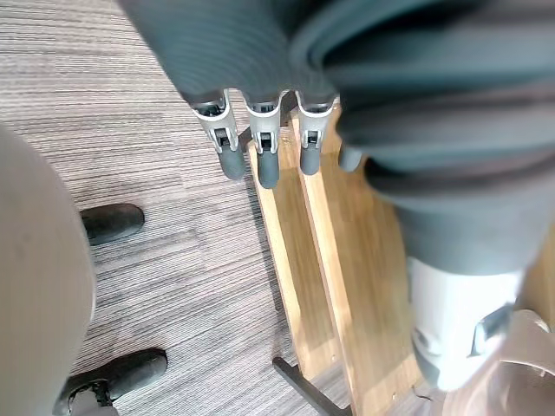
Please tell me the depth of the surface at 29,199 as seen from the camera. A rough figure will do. That's 0.14 metres.
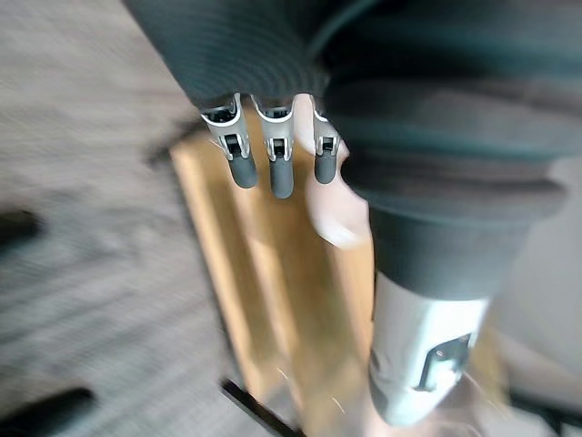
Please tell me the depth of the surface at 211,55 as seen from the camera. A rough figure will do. That's 0.06 metres.
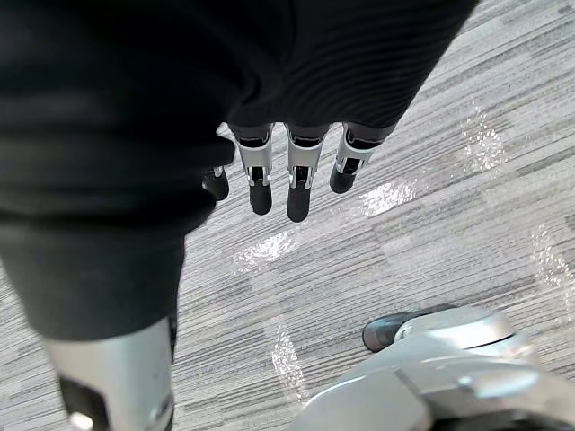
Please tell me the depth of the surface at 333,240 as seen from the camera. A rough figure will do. That's 0.57 metres.
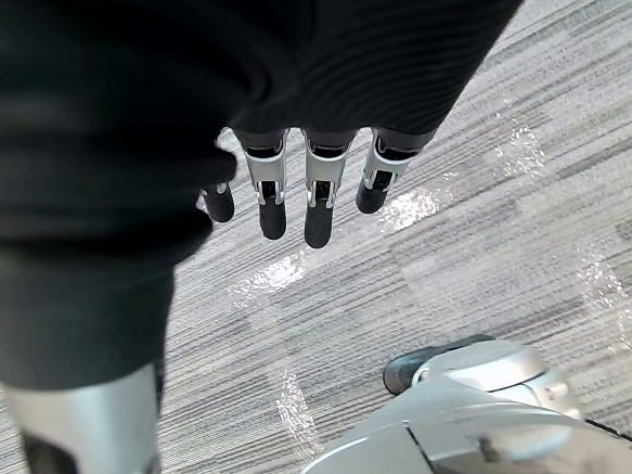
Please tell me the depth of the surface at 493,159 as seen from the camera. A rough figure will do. That's 0.55 metres.
